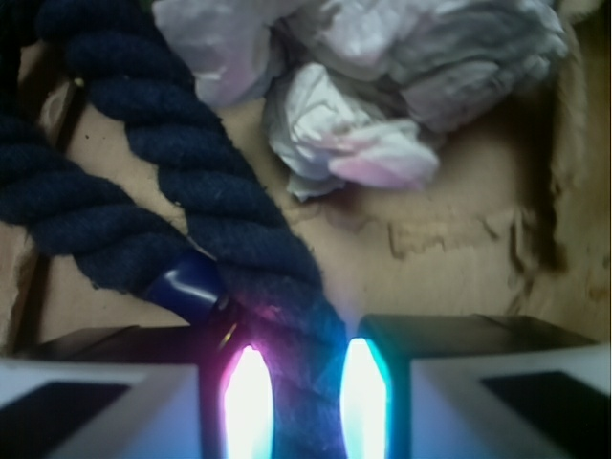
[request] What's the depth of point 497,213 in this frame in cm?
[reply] 5.9 centimetres
